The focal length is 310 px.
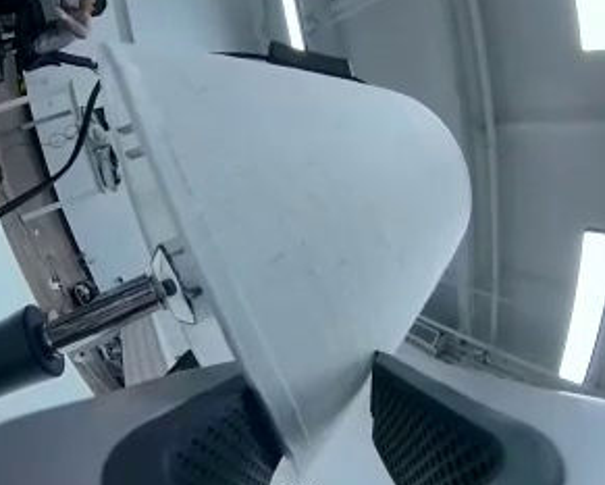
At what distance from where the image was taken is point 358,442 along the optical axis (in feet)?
9.102

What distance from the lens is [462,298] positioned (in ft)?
10.082

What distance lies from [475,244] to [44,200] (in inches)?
173.79

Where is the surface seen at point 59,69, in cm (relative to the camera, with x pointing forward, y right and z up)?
(288.6, -292.7, 192.1)

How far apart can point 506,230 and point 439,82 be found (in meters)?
1.499

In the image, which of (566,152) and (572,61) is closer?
(572,61)

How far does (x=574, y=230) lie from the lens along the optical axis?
6.764ft

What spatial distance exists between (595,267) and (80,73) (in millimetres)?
5122

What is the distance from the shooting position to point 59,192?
3.215m

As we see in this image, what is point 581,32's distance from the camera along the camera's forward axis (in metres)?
0.964

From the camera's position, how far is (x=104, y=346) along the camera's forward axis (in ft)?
9.292

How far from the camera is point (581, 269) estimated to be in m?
1.480

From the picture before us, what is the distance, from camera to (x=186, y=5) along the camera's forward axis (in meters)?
3.289

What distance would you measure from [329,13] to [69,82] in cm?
274.1

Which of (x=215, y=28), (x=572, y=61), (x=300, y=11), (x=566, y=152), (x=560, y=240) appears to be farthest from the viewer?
(x=215, y=28)

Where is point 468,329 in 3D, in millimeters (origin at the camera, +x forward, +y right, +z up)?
(3136, 1781, -992)

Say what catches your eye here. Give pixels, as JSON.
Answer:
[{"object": "white shade", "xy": [285, 202]}]

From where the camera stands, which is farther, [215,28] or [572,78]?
[215,28]
